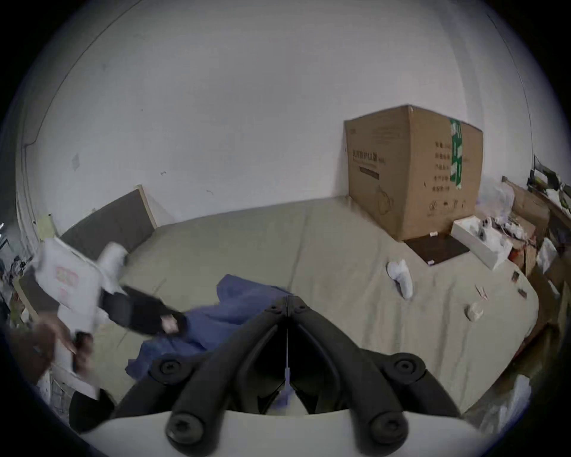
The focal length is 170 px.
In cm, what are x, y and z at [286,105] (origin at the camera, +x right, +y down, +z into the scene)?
(0.6, -72.2, 81.7)

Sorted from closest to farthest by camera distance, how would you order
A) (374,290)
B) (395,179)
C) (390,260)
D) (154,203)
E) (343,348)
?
1. (343,348)
2. (374,290)
3. (390,260)
4. (395,179)
5. (154,203)

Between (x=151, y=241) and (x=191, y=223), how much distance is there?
0.317 meters

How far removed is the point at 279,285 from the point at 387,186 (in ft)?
1.831

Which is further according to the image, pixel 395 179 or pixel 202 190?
pixel 202 190

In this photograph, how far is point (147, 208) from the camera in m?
1.037

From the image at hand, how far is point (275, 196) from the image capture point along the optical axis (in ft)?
3.555

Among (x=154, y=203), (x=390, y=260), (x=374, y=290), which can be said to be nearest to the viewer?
(x=374, y=290)

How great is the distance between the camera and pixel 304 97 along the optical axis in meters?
0.795

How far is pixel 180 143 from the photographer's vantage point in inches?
34.70

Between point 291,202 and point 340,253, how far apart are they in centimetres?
61.6

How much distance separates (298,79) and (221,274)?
3.584 ft

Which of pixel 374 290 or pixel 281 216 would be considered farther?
pixel 281 216

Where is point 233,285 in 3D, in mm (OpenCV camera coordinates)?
(-149, 164, 458)

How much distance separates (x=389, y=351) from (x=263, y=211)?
90.6cm

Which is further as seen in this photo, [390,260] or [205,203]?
[205,203]

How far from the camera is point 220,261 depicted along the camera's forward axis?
23.64 inches

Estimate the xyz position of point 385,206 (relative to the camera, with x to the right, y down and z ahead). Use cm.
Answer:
(42.2, -9.5, 62.9)

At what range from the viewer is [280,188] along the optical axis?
1059 mm

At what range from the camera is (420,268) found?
1.346 ft

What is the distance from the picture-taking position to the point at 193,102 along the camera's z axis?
761 mm

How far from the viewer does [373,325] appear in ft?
0.989

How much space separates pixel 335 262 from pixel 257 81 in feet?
3.437
